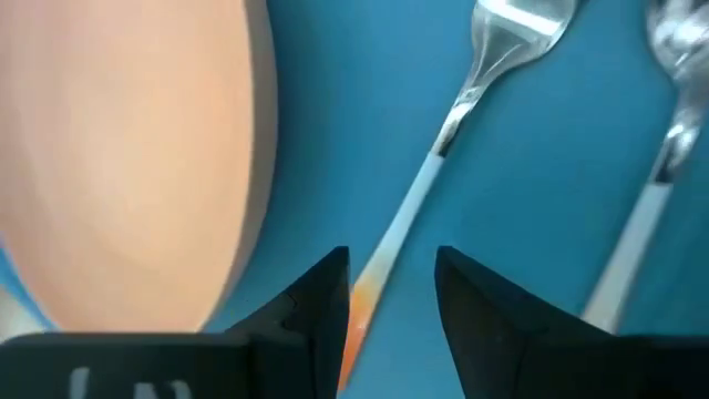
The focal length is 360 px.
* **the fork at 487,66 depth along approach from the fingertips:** 2 centimeters
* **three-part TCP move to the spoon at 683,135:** right 7 centimeters, up 4 centimeters and back 0 centimeters
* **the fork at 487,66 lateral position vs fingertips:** right 3 centimeters
